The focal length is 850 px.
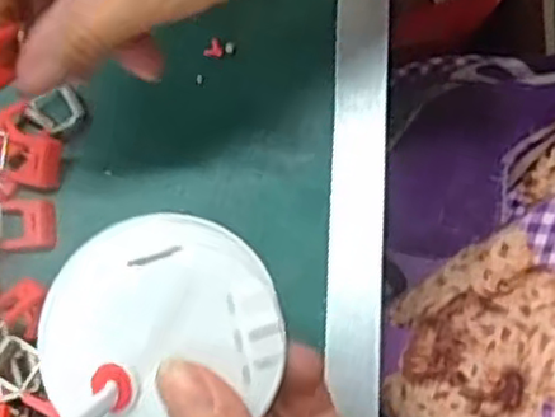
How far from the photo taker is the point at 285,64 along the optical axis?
13.32 inches

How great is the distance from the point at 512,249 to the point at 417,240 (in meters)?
0.074

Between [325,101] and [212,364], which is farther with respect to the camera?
[325,101]

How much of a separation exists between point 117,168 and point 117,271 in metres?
0.103

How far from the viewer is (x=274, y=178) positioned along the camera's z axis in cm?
32.5

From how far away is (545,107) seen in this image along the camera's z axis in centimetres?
43.0

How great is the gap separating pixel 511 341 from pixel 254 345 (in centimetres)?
14.1

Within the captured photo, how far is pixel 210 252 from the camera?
23.7 cm

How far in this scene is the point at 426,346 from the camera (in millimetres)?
355

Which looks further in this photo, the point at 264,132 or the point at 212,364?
the point at 264,132

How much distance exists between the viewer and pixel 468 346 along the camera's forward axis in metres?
0.345

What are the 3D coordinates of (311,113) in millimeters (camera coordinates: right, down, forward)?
(13, -37, 336)

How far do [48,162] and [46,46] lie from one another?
0.066 m

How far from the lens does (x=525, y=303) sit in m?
0.341

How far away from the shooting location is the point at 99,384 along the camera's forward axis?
0.217 metres

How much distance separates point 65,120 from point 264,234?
0.288 feet

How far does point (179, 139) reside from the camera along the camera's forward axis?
327mm

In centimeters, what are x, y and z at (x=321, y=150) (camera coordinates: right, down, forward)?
(1.6, -2.2, 33.2)

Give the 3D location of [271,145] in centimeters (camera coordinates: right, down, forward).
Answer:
(-0.3, -2.4, 33.0)

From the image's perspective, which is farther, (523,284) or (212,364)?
(523,284)
